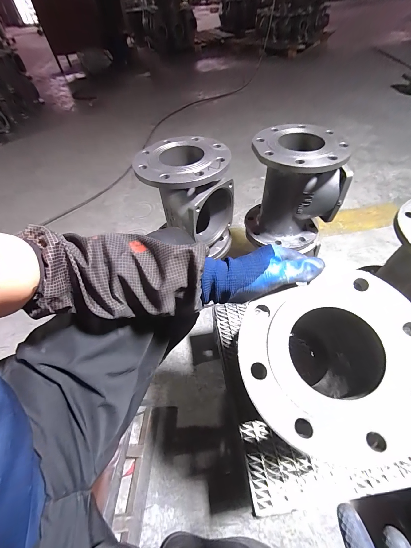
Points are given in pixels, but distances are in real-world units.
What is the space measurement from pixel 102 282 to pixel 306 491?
1.549 feet

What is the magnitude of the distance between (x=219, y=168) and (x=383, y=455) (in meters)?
0.61

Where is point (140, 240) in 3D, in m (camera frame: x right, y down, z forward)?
(-0.087, -0.044, 0.309)

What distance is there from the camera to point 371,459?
408 millimetres

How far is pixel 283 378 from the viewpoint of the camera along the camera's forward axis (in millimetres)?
260

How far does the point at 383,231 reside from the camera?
1.02 meters

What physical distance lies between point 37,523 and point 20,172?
175.4 cm

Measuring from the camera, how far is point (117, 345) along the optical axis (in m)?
0.33

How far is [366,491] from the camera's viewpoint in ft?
1.26

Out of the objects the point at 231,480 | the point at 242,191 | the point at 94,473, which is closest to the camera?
the point at 94,473

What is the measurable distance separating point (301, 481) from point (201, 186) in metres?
0.57

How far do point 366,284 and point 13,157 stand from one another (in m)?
2.11

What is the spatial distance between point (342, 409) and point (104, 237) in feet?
1.07

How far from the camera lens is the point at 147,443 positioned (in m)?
0.59

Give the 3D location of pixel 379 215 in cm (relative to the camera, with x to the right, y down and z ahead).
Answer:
(81.3, -27.4, 109.5)

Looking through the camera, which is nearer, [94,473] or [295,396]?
[295,396]

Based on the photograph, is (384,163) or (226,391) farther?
(384,163)

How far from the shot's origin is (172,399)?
2.179 ft

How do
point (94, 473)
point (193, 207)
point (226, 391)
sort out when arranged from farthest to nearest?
point (226, 391)
point (193, 207)
point (94, 473)

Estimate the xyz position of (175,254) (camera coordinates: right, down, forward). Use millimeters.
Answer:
(-35, -22, 271)

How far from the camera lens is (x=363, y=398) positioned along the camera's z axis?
0.24m

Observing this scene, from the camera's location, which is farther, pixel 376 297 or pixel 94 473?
pixel 94 473

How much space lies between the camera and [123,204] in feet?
4.17
